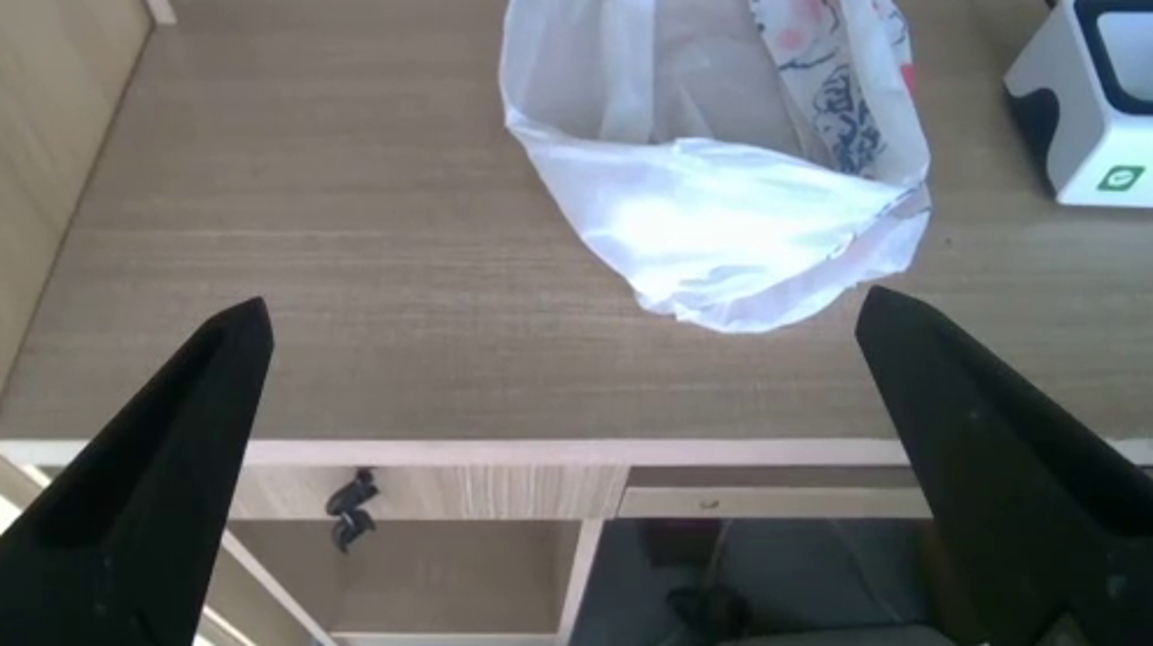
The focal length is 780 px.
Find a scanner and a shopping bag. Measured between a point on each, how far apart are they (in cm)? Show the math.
Scanner: at (1126, 92), depth ≈ 41.0 cm
Shopping bag: at (724, 152), depth ≈ 33.8 cm
Difference across the image ≈ 24.1 cm
Depth difference = 41.0 - 33.8 = 7.2 cm
Total distance = √(difference across the image² + depth difference²) = √(24.1² + 7.2²) = 25.2 cm
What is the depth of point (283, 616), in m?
0.821
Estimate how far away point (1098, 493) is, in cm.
8.4
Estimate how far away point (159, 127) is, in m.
0.474
